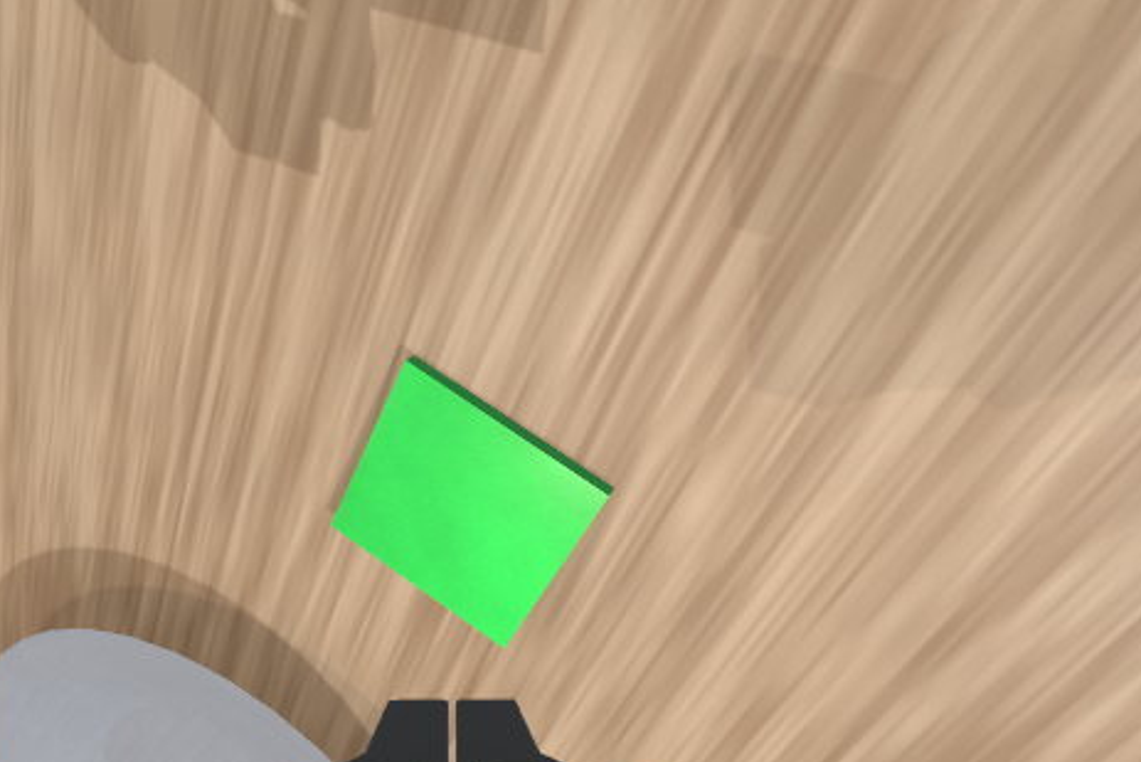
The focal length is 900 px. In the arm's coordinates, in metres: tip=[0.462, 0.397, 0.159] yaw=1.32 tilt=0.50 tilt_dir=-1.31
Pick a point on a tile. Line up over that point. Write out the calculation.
Tile: pixel (466, 501)
Where the gripper would land: (646, 442)
Error right in the image ≈ -0.042 m
Error up in the image ≈ -0.023 m
Image right, in the arm's axes = (cos(yaw), sin(yaw)) = (cos(1.32), sin(1.32)) = (0.248, 0.969)
Image up, in the arm's axes = (-sin(yaw), cos(yaw)) = (-0.969, 0.248)
Move = error right * image right + error up * image up = -0.042 * (0.248, 0.969) + (-0.023) * (-0.969, 0.248) = (0.012, -0.046) m
New position = tip + move = (0.462, 0.397) + (0.012, -0.046) = (0.474, 0.351) m
Length of the move = sqrt(0.012^2 + (-0.046)^2) = 0.048 m
Lined up already (within 0.02 m)? 0.048 >= 0.02, so no
